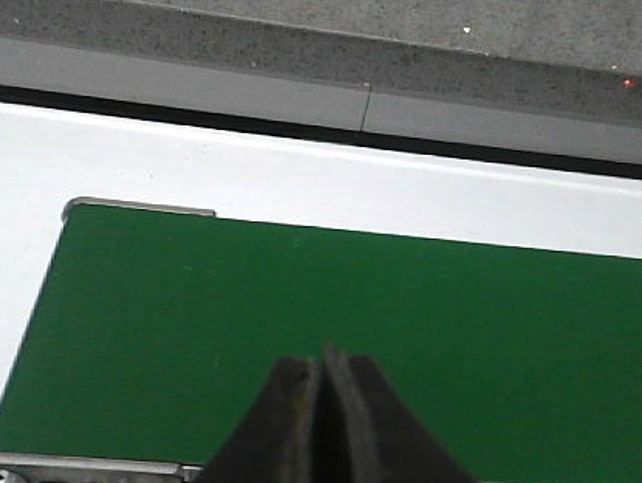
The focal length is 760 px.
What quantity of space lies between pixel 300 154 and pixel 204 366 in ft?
0.914

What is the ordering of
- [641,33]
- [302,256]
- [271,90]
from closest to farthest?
[302,256] < [271,90] < [641,33]

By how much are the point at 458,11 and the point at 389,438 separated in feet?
1.850

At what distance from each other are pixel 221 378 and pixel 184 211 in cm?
11.4

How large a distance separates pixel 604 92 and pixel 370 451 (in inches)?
21.71

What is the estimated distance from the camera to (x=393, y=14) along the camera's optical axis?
58.0 cm

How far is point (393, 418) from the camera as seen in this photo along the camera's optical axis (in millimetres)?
89

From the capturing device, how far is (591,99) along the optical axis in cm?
58.0

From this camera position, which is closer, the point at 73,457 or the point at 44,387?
the point at 73,457

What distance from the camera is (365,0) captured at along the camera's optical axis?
59.0 cm

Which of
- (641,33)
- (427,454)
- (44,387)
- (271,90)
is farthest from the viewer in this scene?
(641,33)

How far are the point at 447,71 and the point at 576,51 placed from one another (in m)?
0.102

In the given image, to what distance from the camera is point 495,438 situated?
0.339 m

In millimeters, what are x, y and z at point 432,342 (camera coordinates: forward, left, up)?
(375, -55, -50)

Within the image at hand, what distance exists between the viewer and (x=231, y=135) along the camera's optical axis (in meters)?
0.594

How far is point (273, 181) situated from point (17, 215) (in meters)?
0.176

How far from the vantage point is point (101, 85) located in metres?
0.580

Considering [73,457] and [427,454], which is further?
[73,457]

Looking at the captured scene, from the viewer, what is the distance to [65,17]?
53.7 centimetres

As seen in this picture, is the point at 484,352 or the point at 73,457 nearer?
the point at 73,457

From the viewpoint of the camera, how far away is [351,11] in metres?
0.570

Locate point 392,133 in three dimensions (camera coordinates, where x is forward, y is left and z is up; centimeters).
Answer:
(61.2, -5.7, 8.6)

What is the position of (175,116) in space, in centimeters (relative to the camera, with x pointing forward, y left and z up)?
(59.8, 11.4, 9.8)
